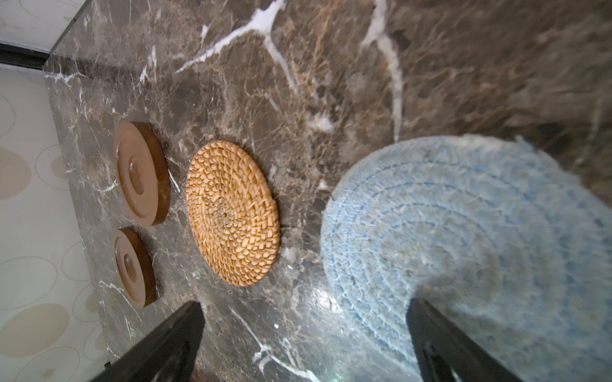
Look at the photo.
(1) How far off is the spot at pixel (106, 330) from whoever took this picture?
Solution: 51.5cm from the camera.
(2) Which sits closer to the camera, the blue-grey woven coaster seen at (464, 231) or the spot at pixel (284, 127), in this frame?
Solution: The blue-grey woven coaster seen at (464, 231).
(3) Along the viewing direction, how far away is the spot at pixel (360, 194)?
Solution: It's about 10.0cm away.
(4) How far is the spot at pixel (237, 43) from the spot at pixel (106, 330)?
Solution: roughly 70.7cm
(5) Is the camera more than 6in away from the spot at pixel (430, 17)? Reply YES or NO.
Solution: NO
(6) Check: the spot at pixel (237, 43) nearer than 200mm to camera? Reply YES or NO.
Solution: YES
